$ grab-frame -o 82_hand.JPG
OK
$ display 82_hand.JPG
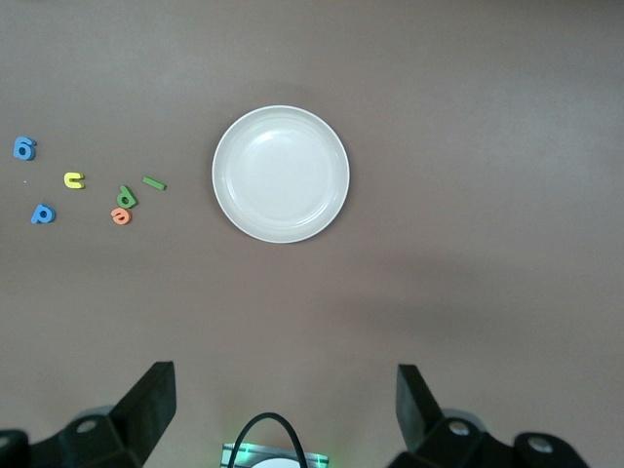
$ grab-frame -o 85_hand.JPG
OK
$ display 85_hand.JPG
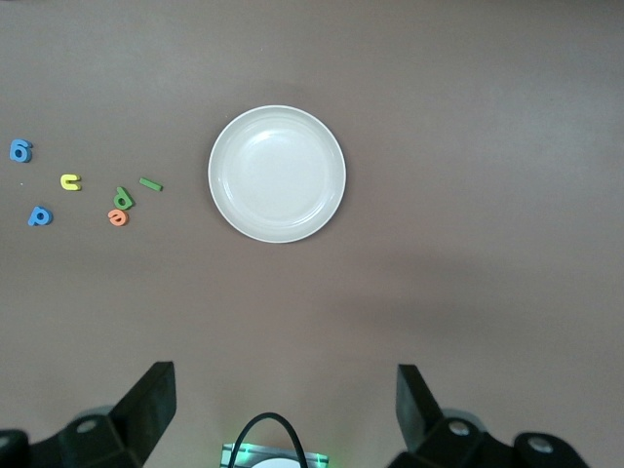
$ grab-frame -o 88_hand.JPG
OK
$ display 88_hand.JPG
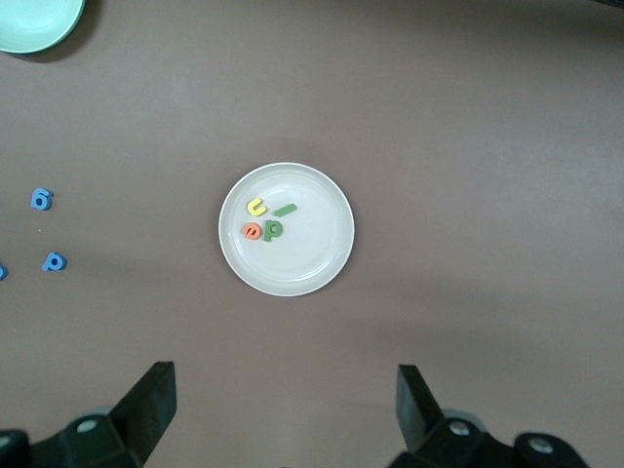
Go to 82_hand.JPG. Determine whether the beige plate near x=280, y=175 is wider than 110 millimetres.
Yes
